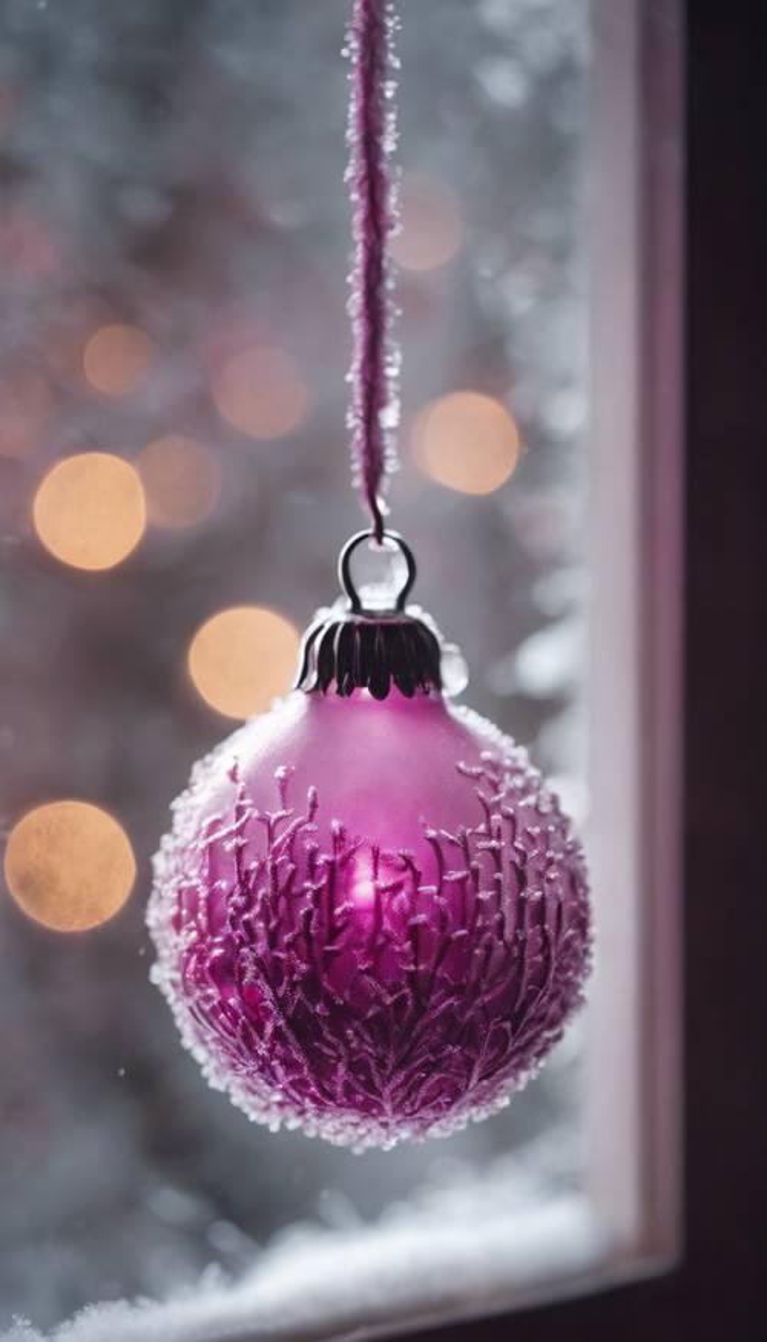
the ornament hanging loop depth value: 12 inches
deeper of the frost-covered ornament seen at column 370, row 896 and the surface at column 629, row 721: The surface at column 629, row 721
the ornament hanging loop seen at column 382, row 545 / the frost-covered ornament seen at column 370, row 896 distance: 3 inches
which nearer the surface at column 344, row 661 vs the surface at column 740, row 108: The surface at column 344, row 661
